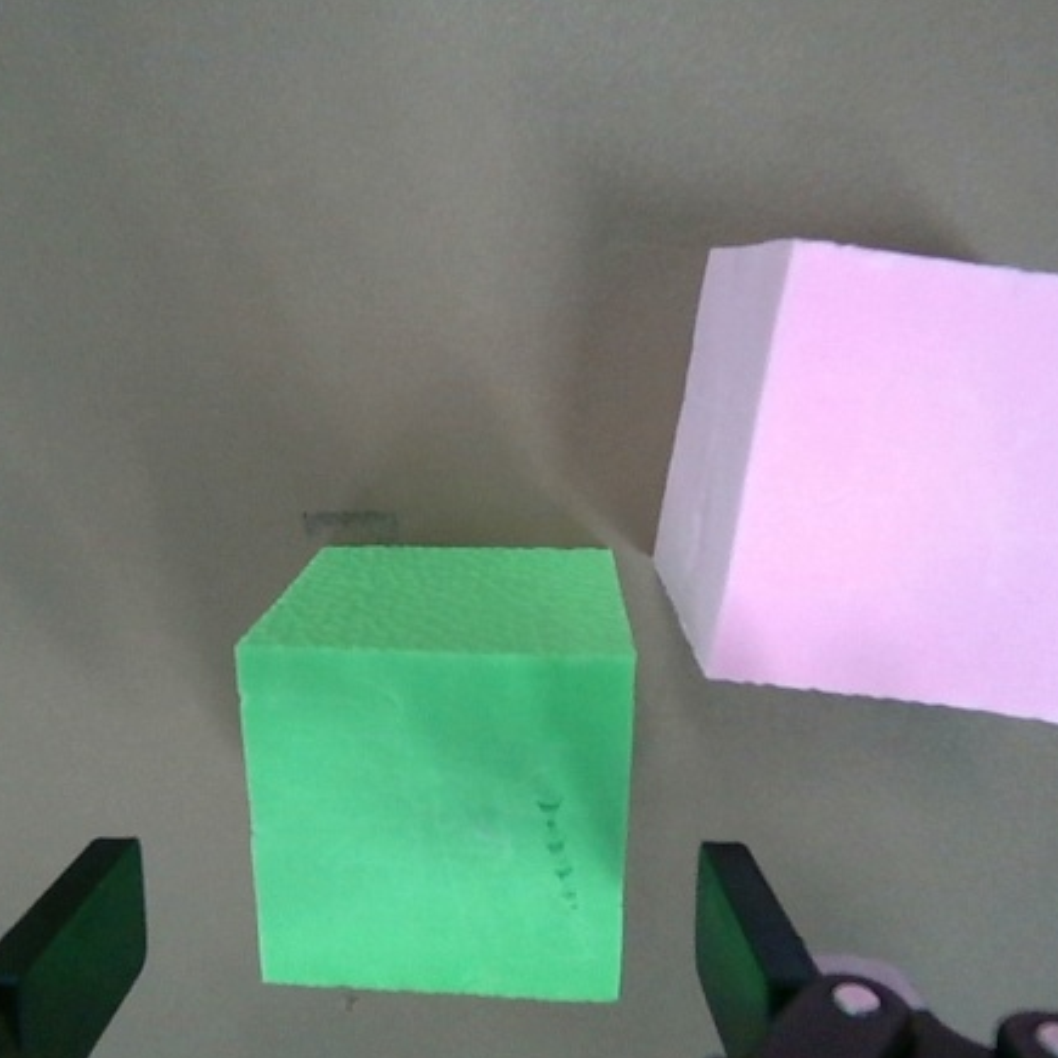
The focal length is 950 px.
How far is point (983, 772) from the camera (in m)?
0.20
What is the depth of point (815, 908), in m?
0.21
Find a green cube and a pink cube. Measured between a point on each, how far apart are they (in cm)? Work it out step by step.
Green cube: at (436, 774), depth: about 13.9 cm
Pink cube: at (935, 482), depth: about 12.7 cm
Gap in the image plane: about 8.0 cm
Depth gap = 13.9 - 12.7 = 1.2 cm
Distance = sqrt(gap in the image plane^2 + depth gap^2) = sqrt(8.0^2 + 1.2^2) = 8.1 cm
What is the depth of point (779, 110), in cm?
17.0
